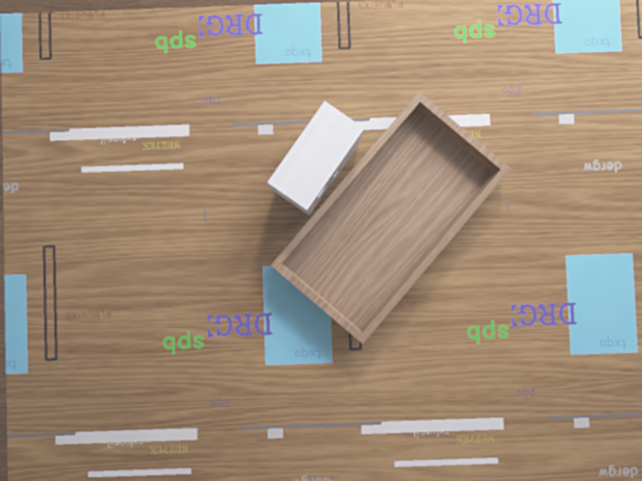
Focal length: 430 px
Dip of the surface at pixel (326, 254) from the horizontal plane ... 0°
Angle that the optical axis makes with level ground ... 89°
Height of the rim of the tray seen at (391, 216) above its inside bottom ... 1.8 cm
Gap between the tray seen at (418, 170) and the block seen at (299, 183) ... 0.5 cm
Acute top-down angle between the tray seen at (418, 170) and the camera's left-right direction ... 50°
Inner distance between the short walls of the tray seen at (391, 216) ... 18.1 cm
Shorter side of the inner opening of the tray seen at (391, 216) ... 8.9 cm
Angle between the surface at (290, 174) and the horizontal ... 0°
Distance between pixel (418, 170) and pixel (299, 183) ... 11.5 cm
